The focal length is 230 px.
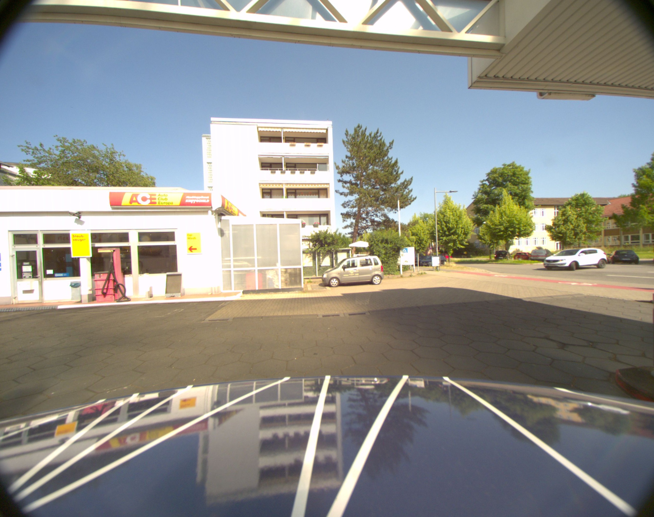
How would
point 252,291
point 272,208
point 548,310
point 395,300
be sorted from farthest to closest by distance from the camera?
1. point 272,208
2. point 252,291
3. point 395,300
4. point 548,310

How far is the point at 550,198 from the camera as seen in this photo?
207ft

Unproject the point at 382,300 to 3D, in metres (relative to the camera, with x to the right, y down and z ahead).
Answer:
(2.09, 1.51, 8.82)

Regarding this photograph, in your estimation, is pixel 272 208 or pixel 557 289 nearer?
pixel 557 289

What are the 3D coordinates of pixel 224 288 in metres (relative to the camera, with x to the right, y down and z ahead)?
(-4.63, 1.23, 10.26)

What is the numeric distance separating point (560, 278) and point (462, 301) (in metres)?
12.4

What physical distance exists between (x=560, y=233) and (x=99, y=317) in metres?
42.3

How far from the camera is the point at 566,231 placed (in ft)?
92.5

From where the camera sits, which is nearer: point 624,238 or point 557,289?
point 557,289

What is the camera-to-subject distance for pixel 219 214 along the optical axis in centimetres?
952

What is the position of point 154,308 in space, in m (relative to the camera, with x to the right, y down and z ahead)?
(-6.34, 1.71, 8.38)

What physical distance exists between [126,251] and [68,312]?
348 centimetres

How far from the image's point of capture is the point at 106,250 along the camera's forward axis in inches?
390

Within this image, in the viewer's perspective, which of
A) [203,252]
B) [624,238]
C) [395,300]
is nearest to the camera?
[395,300]

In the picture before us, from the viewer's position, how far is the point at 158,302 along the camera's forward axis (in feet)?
30.1

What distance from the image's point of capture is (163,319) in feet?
22.4

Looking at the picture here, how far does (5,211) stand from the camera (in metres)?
8.63

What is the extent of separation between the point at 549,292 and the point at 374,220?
2050 centimetres

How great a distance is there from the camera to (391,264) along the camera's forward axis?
15.9 meters

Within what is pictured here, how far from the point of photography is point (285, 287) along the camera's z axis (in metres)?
10.7

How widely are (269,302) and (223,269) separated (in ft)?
9.74

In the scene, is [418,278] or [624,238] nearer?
[418,278]

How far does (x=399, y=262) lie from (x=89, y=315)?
1595 cm
